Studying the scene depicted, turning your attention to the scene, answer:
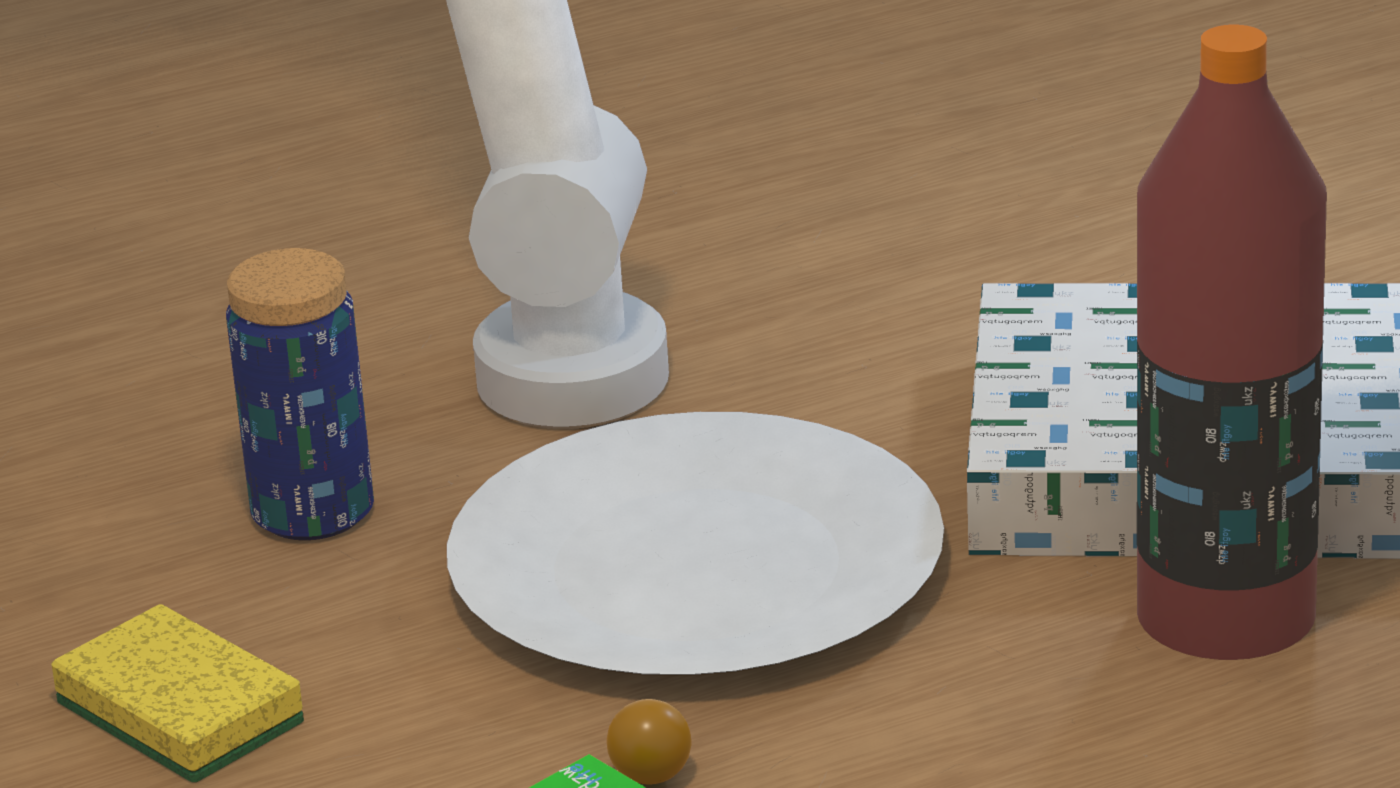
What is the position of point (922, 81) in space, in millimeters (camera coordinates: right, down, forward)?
(140, -196, 2577)

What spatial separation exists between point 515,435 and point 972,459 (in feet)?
0.914

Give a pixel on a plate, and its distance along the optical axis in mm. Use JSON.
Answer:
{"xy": [695, 542], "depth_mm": 2106}

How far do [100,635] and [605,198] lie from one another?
1.181 ft

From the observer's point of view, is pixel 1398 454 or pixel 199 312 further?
pixel 199 312

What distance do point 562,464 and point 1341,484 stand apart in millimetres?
408

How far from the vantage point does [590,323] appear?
2.214 meters

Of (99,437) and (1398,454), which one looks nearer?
(1398,454)

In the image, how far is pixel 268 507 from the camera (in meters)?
2.126

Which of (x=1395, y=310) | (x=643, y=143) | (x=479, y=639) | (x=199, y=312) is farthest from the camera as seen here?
(x=643, y=143)

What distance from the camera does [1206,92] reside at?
188.2cm

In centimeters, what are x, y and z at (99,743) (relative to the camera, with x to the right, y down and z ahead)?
(-29.0, 16.9, 198.2)

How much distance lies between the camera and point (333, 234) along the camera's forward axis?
2.437 meters

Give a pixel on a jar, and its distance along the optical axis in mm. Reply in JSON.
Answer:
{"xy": [299, 394], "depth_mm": 2086}

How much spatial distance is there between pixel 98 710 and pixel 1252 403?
1.878 ft

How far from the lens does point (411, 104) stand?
258.7cm

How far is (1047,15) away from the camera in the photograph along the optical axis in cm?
265.3

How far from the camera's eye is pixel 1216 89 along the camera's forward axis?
1877 mm

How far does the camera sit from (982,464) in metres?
2.068
